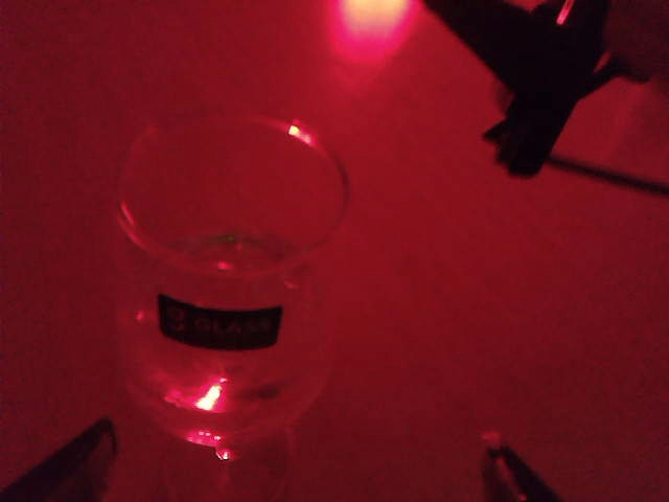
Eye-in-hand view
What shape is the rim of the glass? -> The rim is round.
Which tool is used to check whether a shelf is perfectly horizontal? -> A spirit level
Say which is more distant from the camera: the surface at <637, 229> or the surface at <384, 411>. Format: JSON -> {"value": "surface at <637, 229>"}
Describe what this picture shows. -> A clear glass with a dark label stands on a plain surface under strong red light, with dark gripper tips at the lower edge and a dark clamp-like object at the upper right.
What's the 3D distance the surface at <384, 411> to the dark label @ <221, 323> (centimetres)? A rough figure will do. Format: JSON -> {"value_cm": 23}
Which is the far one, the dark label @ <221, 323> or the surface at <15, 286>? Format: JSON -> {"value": "surface at <15, 286>"}
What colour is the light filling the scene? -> Deep red
